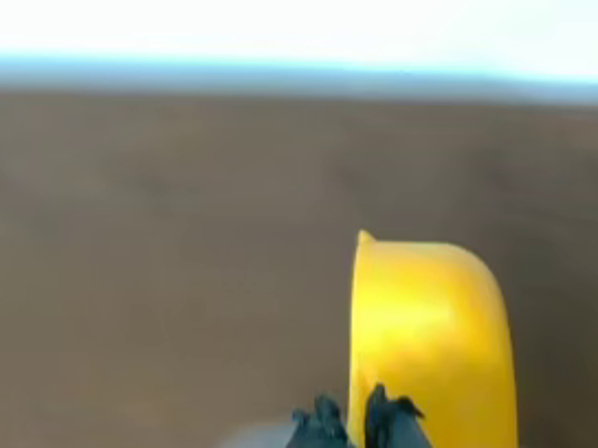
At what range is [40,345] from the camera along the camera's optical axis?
0.41 meters

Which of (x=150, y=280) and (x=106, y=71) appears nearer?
(x=150, y=280)

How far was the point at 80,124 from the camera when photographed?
0.51 meters

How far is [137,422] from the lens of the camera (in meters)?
0.38

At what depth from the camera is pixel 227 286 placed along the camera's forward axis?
0.42 metres

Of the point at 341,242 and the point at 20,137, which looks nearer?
the point at 341,242

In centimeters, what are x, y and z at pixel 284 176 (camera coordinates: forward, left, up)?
(46.9, 0.9, 3.1)

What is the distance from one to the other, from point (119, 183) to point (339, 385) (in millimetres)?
200

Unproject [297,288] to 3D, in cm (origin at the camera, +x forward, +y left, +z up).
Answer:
(41.9, 0.0, -3.8)

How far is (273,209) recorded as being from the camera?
454mm

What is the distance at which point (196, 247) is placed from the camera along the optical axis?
0.44m

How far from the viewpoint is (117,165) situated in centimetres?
48.1

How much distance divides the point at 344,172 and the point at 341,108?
59mm

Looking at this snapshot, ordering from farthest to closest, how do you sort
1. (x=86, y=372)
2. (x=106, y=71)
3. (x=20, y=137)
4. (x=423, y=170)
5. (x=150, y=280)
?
1. (x=106, y=71)
2. (x=20, y=137)
3. (x=423, y=170)
4. (x=150, y=280)
5. (x=86, y=372)

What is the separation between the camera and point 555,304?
0.40 metres

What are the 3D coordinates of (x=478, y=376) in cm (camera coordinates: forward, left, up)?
(11.6, -3.0, -2.5)

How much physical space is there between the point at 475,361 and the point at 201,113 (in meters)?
0.41

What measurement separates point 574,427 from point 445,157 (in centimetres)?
19.2

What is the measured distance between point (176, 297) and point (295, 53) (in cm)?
20.3

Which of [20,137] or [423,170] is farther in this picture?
[20,137]

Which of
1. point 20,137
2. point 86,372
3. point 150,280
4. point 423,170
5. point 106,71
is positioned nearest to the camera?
point 86,372

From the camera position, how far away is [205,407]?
1.244ft

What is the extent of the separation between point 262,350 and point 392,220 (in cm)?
11.6
